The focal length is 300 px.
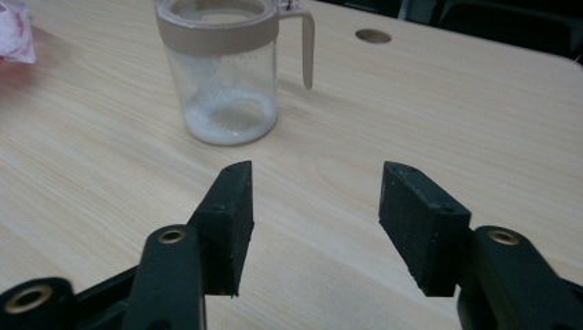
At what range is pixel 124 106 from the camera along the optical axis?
0.264 m

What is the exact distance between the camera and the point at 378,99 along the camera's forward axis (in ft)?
0.965

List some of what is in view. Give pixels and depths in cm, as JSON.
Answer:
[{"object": "jar", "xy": [224, 68], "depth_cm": 19.4}]

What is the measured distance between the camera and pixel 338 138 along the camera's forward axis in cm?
25.0

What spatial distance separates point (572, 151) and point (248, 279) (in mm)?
289

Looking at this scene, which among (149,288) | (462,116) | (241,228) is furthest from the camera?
(462,116)

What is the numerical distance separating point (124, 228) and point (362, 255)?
0.143m

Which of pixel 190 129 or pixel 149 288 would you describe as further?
pixel 190 129

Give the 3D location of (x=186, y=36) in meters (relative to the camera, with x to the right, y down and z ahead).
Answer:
(-0.063, -0.078, 0.180)

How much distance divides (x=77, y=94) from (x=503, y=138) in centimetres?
38.8

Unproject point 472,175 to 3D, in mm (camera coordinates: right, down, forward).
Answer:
(138, 8, 227)

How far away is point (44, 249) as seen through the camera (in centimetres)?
16.8

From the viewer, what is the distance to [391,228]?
92 mm

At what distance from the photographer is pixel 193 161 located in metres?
0.222

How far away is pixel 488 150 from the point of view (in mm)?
249

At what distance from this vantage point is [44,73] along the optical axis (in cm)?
29.5

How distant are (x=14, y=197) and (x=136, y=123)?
95mm

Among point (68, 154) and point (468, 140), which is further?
point (468, 140)
